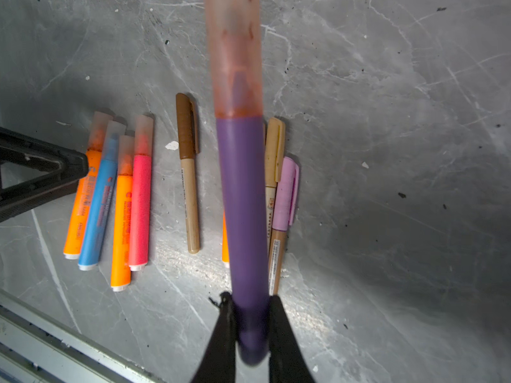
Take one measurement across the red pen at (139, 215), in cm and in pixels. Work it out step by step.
Actual size ≈ 13.6 cm
Edge pixels: (137, 270), (145, 116)
Size in the image = √((145 − 137)² + (270 − 116)²) = 154 px
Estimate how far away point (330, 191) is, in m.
0.186
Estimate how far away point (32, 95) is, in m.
0.231
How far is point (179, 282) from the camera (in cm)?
19.7
